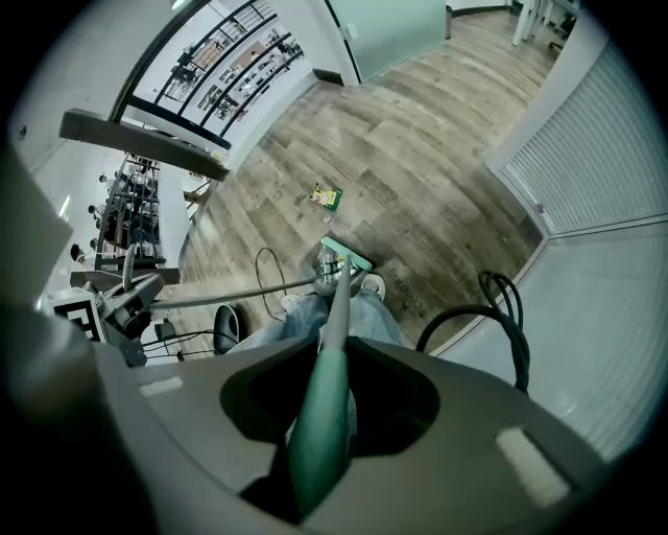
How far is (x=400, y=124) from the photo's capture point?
0.601 metres

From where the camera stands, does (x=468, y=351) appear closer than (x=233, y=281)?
Yes

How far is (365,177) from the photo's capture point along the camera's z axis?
67.9 centimetres

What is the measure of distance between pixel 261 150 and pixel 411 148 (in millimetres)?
977

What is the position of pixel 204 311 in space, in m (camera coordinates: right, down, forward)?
(-1.298, 0.486, 1.256)

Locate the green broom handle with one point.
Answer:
(326,402)

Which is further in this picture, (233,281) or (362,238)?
(233,281)

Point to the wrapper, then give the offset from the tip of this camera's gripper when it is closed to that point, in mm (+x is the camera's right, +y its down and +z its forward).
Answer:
(326, 195), offset (-35, -378, 618)

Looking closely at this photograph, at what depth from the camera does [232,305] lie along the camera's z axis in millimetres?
1052

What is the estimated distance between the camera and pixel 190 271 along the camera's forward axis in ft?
4.372

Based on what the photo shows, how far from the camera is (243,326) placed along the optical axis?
1.014 metres

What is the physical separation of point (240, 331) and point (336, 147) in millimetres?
1317

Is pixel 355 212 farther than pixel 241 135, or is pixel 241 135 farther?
pixel 241 135

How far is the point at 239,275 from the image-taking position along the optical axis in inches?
39.48

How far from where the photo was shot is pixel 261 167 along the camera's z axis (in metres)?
0.917

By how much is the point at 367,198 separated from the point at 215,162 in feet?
3.893

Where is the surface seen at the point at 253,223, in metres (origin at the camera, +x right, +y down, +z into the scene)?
(-0.534, -0.261, 0.942)

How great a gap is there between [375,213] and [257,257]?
74.3 cm

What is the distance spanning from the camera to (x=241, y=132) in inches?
34.85
